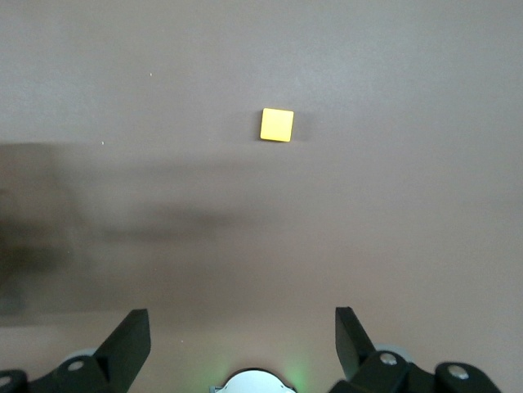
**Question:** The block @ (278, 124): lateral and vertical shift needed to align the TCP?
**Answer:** Right 0.039 m, up 0.139 m.

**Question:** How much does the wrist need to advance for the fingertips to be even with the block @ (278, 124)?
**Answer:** 0.382 m.

